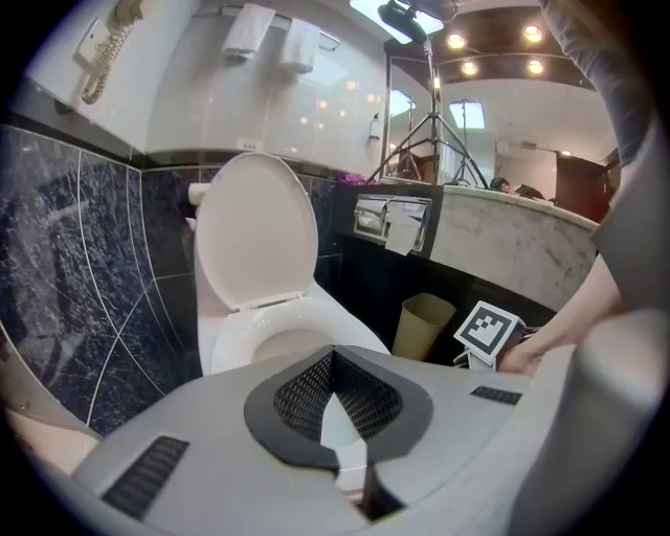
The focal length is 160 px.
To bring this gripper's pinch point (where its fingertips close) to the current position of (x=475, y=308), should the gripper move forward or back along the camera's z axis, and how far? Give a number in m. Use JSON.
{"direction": "forward", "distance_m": 0.066}

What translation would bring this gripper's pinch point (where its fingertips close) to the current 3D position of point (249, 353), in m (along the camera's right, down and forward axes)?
(-0.195, 0.146, 0.195)

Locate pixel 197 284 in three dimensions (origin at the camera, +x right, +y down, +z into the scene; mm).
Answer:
(-404, 57, 386)

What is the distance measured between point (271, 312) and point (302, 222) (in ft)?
0.95

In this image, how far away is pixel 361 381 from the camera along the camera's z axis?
0.07m

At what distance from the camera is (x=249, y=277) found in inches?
16.46

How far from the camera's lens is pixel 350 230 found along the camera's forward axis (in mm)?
719

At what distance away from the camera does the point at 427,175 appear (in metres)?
0.85

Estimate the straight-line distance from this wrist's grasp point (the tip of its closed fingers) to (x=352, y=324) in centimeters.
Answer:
31.5

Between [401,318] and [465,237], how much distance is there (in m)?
0.47

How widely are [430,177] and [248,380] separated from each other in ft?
3.91

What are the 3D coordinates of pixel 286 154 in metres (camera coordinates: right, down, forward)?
(-0.198, -0.473, 0.580)

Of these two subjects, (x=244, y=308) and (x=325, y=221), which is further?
(x=325, y=221)

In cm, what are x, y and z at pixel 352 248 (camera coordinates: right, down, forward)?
(12.1, -10.3, 97.5)

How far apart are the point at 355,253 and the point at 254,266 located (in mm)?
685

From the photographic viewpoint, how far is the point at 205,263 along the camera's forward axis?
1.116 feet

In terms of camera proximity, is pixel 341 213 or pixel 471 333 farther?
pixel 341 213

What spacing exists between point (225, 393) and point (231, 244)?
0.42 m

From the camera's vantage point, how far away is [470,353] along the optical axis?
0.15m

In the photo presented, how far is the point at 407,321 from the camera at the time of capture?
638 millimetres

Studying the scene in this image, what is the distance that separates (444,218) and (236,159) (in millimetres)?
613

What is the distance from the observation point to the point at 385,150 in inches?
33.87

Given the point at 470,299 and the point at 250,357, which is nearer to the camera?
the point at 250,357

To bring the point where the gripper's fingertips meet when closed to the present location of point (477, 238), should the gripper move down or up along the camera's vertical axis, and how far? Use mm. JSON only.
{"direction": "up", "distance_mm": 125}

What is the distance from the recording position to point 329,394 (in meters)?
0.10

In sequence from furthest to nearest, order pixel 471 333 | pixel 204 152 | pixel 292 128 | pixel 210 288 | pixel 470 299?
pixel 470 299
pixel 292 128
pixel 204 152
pixel 210 288
pixel 471 333

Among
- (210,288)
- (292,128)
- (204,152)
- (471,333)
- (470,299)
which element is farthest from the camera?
(470,299)
